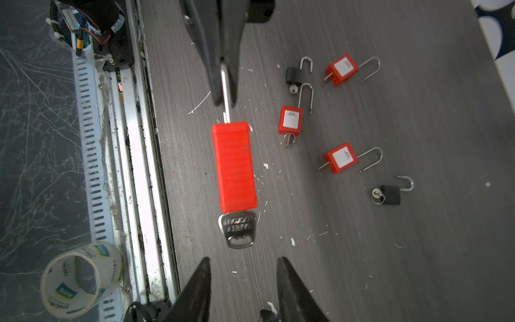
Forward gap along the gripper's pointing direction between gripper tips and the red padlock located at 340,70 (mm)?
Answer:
Roughly 320 millimetres ahead of the tips.
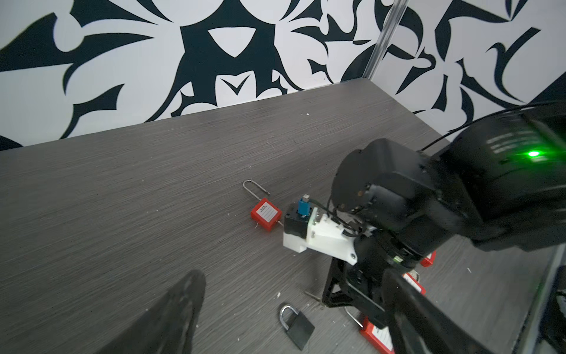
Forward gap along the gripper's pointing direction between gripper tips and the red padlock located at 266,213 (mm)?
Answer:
Roughly 229 millimetres ahead of the tips.
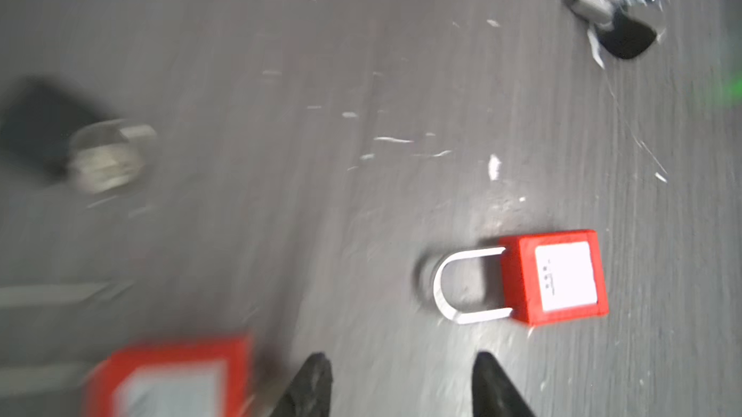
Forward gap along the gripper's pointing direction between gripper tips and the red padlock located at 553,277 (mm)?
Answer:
Roughly 66 millimetres ahead of the tips.
